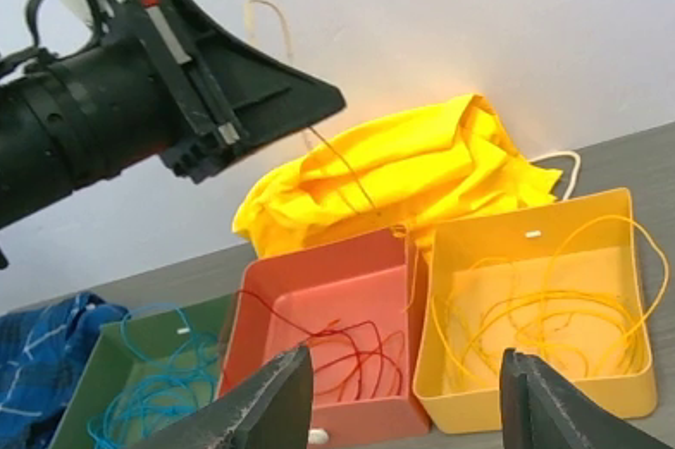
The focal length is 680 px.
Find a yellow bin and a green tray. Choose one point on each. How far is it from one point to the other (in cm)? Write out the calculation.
Yellow bin: pixel (541, 279), depth ≈ 64.3 cm
Green tray: pixel (112, 369), depth ≈ 73.5 cm
Gap across the image ≈ 46.2 cm
Depth gap = 73.5 − 64.3 = 9.2 cm
Straight-line distance = √(gap across the image² + depth gap²) = √(46.2² + 9.2²) = 47.1 cm
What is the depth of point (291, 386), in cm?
12.9
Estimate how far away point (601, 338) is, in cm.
57.3
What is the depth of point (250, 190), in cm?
76.1
